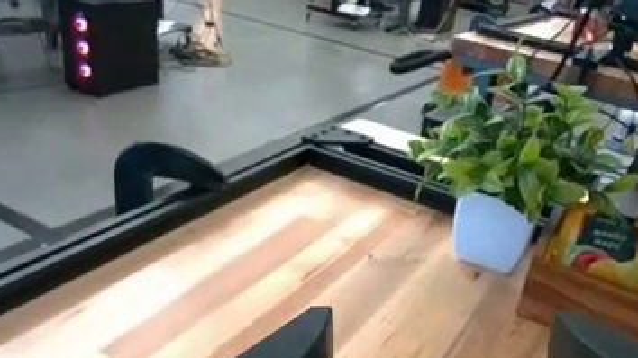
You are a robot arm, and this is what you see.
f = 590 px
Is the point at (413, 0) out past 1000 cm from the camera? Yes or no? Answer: no
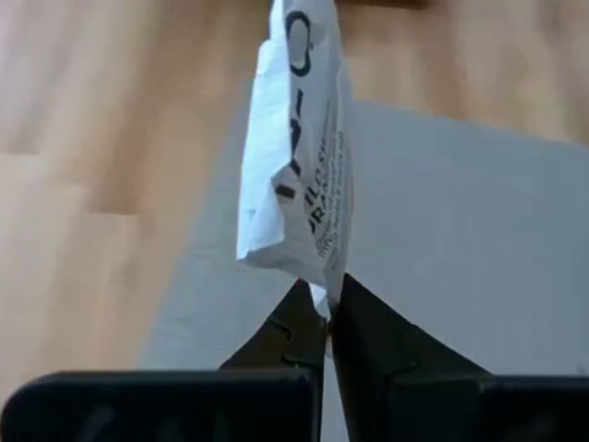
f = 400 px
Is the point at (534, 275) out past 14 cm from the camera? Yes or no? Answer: yes
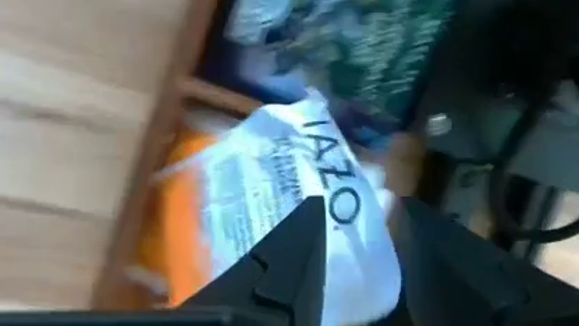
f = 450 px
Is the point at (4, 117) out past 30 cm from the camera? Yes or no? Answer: no
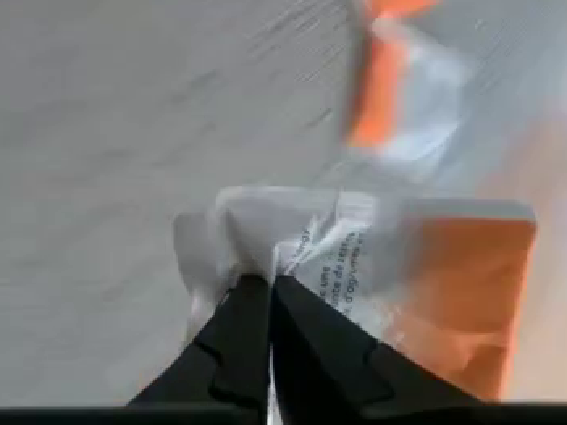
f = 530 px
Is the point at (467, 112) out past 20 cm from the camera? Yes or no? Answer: yes
